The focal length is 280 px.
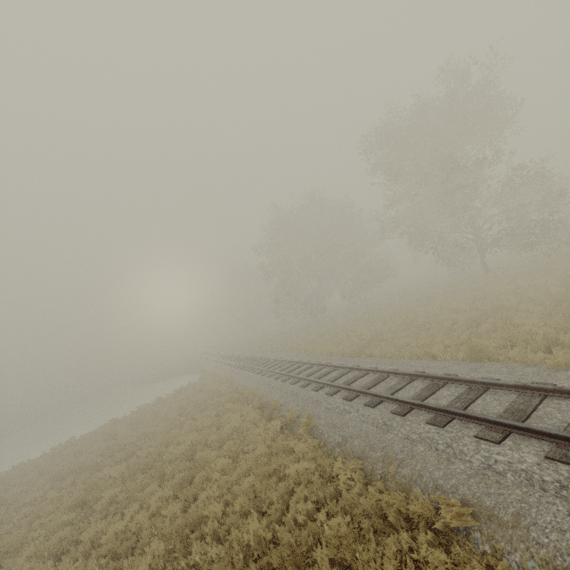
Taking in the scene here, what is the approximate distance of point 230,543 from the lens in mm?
6285

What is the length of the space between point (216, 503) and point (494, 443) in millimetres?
6569

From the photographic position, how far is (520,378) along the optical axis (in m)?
7.49

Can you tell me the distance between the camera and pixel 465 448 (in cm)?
584

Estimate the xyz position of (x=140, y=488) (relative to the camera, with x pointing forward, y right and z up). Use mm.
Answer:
(10062, -5110, -7185)

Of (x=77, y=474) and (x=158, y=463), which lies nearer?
(x=158, y=463)

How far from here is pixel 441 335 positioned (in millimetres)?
13547

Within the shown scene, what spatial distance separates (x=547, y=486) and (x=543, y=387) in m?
2.63

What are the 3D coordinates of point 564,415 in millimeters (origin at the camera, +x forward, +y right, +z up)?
(5629, 5515, -2577)

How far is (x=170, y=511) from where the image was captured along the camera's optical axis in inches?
336

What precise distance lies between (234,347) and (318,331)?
893 inches

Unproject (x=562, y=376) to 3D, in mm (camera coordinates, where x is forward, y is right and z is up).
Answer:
(7102, 6913, -2275)

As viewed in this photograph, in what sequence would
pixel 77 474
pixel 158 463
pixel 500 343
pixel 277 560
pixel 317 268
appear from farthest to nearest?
pixel 317 268 → pixel 77 474 → pixel 158 463 → pixel 500 343 → pixel 277 560

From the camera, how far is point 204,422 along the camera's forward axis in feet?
46.5

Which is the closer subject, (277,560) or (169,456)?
(277,560)

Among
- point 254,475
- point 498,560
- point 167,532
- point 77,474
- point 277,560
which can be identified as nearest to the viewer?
point 498,560

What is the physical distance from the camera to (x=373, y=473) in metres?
6.64

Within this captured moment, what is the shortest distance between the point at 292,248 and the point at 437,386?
3413 cm

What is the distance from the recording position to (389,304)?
2962 centimetres
